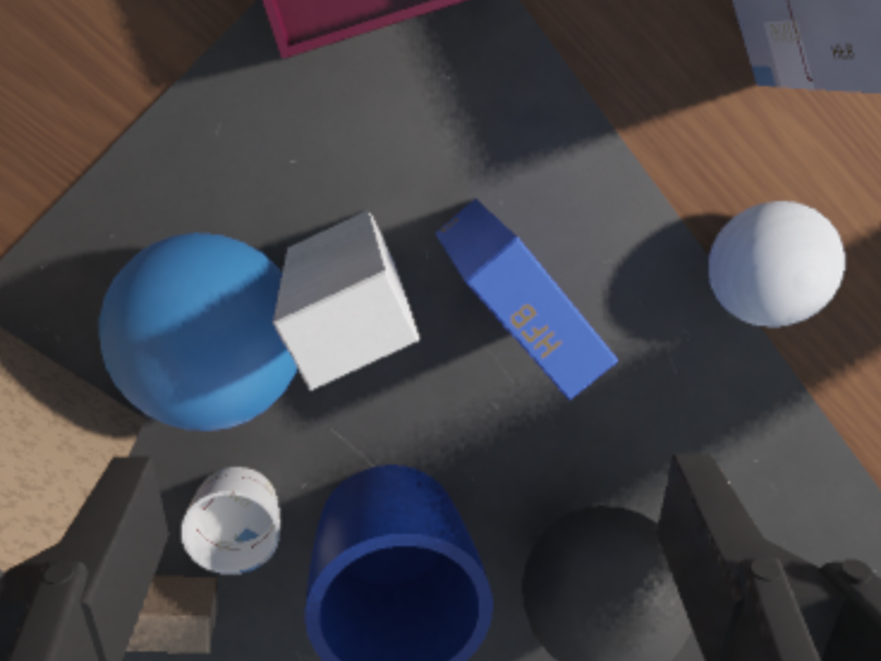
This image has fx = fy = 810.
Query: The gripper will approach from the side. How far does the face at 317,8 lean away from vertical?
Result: approx. 90°
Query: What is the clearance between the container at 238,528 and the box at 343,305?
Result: approx. 7.5cm
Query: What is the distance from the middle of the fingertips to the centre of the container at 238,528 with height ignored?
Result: approx. 10.4cm
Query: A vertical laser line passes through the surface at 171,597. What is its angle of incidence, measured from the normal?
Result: approx. 90°
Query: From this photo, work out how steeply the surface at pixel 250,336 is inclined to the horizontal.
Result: approx. 36°
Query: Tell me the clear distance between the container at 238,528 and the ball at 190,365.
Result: approx. 3.4cm
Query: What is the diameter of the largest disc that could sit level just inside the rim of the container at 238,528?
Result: approx. 3.5cm
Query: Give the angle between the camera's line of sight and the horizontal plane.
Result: approx. 70°
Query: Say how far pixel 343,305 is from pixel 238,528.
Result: approx. 15.5cm
